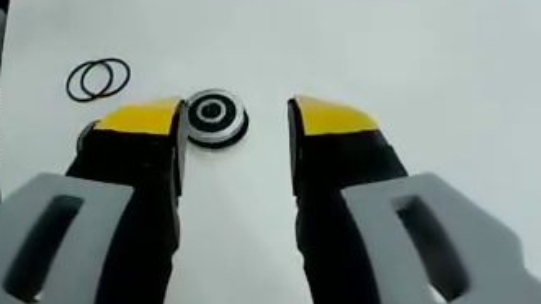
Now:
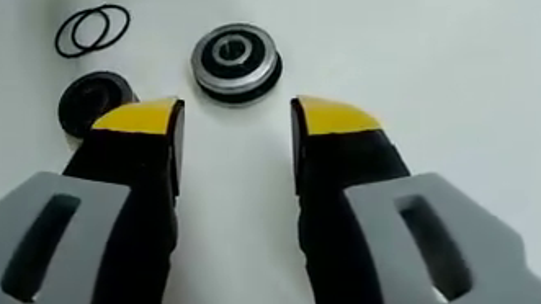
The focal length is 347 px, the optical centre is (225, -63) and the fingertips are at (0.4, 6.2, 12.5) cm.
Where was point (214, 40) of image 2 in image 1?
[198, 101]
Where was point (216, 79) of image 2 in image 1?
[200, 131]
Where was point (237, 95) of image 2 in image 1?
[217, 143]
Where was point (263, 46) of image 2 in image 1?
[235, 109]
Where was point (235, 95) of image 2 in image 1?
[216, 143]
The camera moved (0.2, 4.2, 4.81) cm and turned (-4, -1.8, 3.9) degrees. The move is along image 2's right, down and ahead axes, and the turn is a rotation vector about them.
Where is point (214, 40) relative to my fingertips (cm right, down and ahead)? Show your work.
In image 1: (198, 101)
Lens distortion: too large to triangulate
Depth ≈ 16.8 cm
Right of the camera = (x - centre x) × depth / focal length = (214 - 225) × 16.8 / 347 = -0.5 cm
Down from the camera = (y - centre y) × depth / focal length = (40 - (-63)) × 16.8 / 347 = 5.0 cm
From the fingertips = (right, down, depth) - fingertips = (-0.5, 5.0, 16.8) - (0.4, 6.2, 12.5) = (-0.9, -1.2, 4.3) cm
Is that point where the fingertips would close? no
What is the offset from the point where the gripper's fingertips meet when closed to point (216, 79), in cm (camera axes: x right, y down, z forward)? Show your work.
In image 1: (200, 131)
Lens distortion: too large to triangulate
Depth ≈ 14.8 cm
Right of the camera ≈ -0.4 cm
Down from the camera ≈ 6.4 cm
From the fingertips = (right, down, depth) - fingertips = (-0.4, 6.4, 14.8) - (0.4, 6.2, 12.5) = (-0.8, 0.2, 2.3) cm
Is that point where the fingertips would close? no
